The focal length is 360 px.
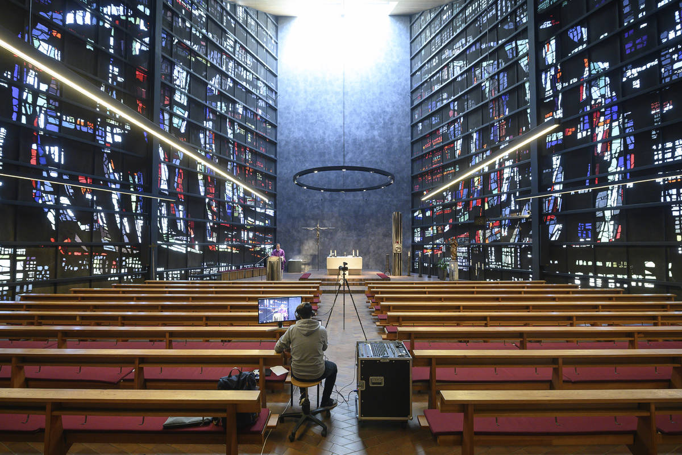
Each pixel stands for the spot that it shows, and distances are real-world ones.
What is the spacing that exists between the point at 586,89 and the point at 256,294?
9212mm

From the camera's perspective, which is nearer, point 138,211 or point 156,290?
point 156,290

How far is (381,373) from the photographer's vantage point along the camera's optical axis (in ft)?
8.97

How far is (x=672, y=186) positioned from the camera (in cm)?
671

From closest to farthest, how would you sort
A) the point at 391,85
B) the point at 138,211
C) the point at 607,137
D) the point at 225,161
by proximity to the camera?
the point at 607,137 → the point at 138,211 → the point at 225,161 → the point at 391,85

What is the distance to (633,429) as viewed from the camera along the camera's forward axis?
2.15 m

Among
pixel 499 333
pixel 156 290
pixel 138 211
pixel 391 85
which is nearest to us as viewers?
pixel 499 333

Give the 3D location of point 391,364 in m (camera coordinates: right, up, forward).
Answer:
(0.39, -1.05, 2.74)

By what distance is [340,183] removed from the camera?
57.5 ft

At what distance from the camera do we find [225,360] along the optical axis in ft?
9.12

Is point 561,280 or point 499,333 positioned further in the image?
point 561,280

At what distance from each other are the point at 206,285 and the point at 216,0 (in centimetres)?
1125

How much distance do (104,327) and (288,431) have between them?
216cm

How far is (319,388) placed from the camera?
11.1ft

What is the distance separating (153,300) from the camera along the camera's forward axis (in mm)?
5922

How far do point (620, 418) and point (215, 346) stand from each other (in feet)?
12.1

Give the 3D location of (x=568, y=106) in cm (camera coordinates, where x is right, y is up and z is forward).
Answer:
(595, 316, 934)

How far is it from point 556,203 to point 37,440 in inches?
420

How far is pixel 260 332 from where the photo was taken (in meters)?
3.42

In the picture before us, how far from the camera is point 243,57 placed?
15.0 metres

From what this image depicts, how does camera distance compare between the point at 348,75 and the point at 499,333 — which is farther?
the point at 348,75

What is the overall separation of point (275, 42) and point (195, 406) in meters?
18.5

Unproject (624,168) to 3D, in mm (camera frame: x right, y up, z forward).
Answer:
(6187, 1285, 7781)
